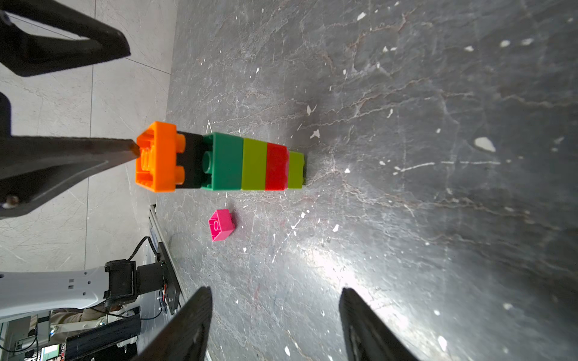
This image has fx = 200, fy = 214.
Question: If this image were a map with north pointing up, which of the orange brick at pixel [156, 155] or the loose pink brick at pixel [221, 225] would lie further north?
Answer: the orange brick

Question: If this photo were cut into a left photo and a right photo, which one, left or right, would the orange brick at pixel [156, 155] mostly fit into?
Answer: left

Question: To make the orange brick at pixel [156, 155] as far from the camera as the loose pink brick at pixel [221, 225], which way would the orange brick at pixel [156, 155] need to move, toward the camera or away from the camera?
Answer: away from the camera

Question: If the gripper and the loose pink brick at pixel [221, 225] were listed in the camera's left-to-right order, would the loose pink brick at pixel [221, 225] come last?
Answer: no

